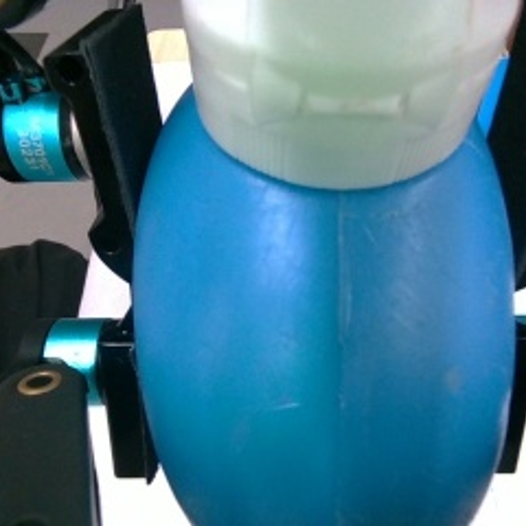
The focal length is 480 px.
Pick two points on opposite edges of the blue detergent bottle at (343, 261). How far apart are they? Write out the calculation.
Actual size ≈ 4.9 cm
Edges: (136, 261), (511, 261)
Size in pixels = 511 - 136 = 375 px
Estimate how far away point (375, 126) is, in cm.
4.7
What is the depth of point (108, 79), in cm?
7.3
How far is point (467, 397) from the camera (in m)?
0.055
